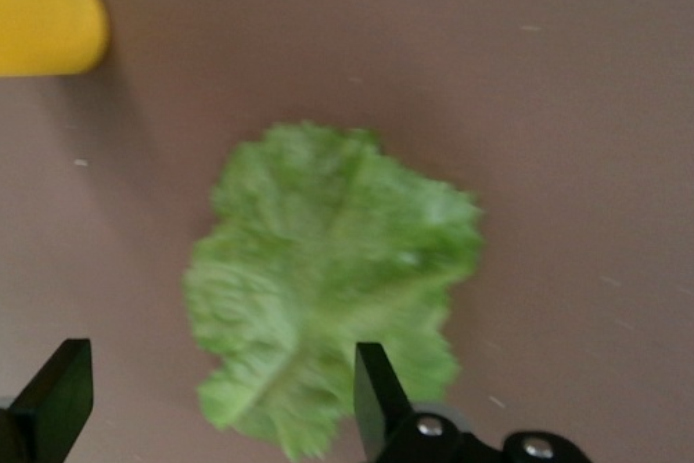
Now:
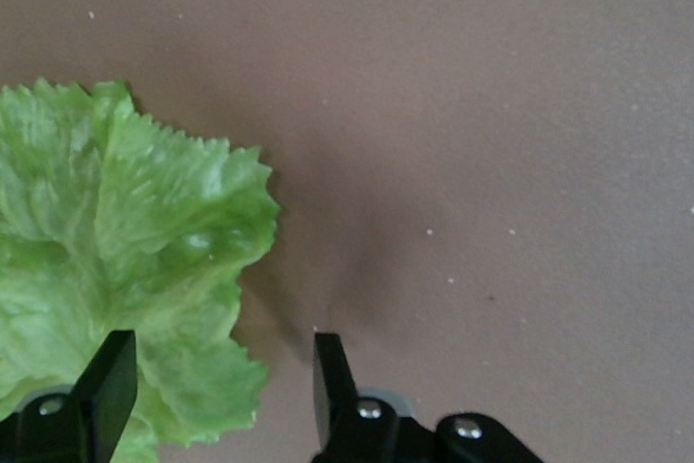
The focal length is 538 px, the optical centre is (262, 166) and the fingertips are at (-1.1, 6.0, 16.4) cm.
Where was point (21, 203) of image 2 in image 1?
[276, 208]
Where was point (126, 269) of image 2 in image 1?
[348, 270]
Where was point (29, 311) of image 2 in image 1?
[266, 290]
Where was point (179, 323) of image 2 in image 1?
[390, 317]
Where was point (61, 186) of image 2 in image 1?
[309, 200]
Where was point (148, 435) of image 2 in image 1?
[333, 409]
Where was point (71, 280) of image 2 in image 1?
[297, 273]
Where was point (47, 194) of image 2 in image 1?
[298, 205]
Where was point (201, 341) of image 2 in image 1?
[408, 332]
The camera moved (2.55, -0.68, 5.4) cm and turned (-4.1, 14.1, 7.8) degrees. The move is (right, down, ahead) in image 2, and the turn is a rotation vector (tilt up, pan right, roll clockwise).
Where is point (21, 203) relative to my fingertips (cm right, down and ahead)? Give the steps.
Match in image 1: (276, 208)
Lens distortion: small
Without the rotation = (276, 208) rotated by (4.1, -14.1, -7.8) degrees = (145, 177)
Disparity in x = 145 - 21 = 124 px
Pixels from centre = 145 - 262 = -117 px
Depth = (focal length × move right - pixels from centre × move ahead) / disparity = (538 × 2.55 - (-117) × 5.4) / 124 = (1371.9 - (-631.8)) / 124 = 2003.7 / 124 = 16.2 cm
Right of the camera = (x - centre x) × depth / focal length = (21 - 262) × 16.2 / 538 = -7.3 cm
Down from the camera = (y - centre y) × depth / focal length = (203 - 166) × 16.2 / 538 = 1.1 cm
Offset = (right, down, depth) - fingertips = (-7.3, 1.1, 16.2) - (-1.1, 6.0, 16.4) = (-6.2, -4.9, -0.2) cm
If I closed now, would that point be between the fingertips? no
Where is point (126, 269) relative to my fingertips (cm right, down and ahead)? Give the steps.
Match in image 1: (348, 270)
Lens distortion: small
Without the rotation = (348, 270) rotated by (4.1, -14.1, -7.8) degrees = (225, 226)
Disparity in x = 225 - 126 = 99 px
Pixels from centre = 225 - 262 = -37 px
Depth = (focal length × move right - pixels from centre × move ahead) / disparity = (538 × 2.55 - (-37) × 5.4) / 99 = (1371.9 - (-199.8)) / 99 = 1571.7 / 99 = 15.9 cm
Right of the camera = (x - centre x) × depth / focal length = (126 - 262) × 15.9 / 538 = -4.0 cm
Down from the camera = (y - centre y) × depth / focal length = (269 - 166) × 15.9 / 538 = 3.0 cm
Offset = (right, down, depth) - fingertips = (-4.0, 3.0, 15.9) - (-1.1, 6.0, 16.4) = (-2.9, -3.0, -0.5) cm
If I closed now, would that point be between the fingertips? no
